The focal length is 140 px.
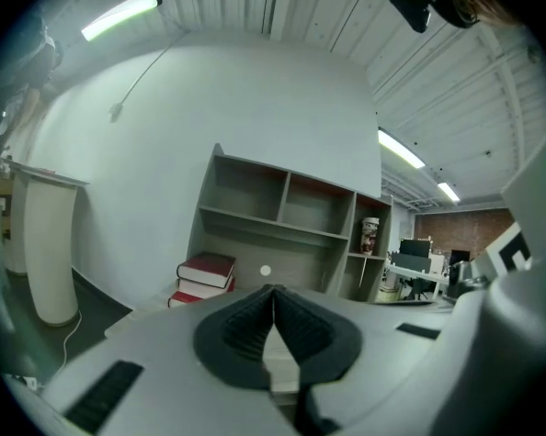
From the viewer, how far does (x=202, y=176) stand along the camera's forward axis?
0.598 m

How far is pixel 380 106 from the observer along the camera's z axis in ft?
4.157

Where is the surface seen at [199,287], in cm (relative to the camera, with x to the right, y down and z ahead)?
(-22.0, 21.0, 36.5)

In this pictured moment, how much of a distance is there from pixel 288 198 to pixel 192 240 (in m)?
0.435

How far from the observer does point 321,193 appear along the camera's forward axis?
656 millimetres

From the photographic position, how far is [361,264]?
2.204ft

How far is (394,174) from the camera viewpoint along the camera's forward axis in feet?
8.730

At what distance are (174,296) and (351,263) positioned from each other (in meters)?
0.785

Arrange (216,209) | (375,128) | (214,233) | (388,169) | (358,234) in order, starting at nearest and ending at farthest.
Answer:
(216,209) → (214,233) → (358,234) → (375,128) → (388,169)

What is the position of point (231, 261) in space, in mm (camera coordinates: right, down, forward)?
(-167, 173, 530)

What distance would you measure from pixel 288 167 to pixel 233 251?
475 millimetres

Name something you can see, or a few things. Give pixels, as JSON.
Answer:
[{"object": "brick wall", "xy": [459, 230]}]

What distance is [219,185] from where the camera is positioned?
59.8cm

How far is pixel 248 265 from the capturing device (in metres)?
0.605

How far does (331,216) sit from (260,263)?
1.355ft

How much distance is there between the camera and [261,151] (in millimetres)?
641

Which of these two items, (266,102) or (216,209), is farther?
(266,102)
